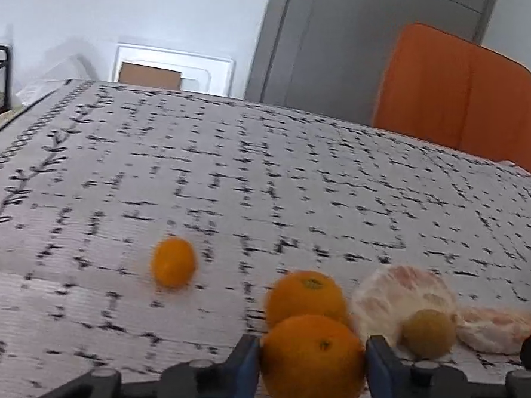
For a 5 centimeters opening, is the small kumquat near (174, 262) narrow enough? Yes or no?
yes
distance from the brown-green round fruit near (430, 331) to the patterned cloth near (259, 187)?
17.1 centimeters
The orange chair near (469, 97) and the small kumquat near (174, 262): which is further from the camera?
the orange chair
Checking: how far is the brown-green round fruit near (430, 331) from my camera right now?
21.7 centimeters
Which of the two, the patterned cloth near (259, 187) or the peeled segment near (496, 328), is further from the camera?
the patterned cloth
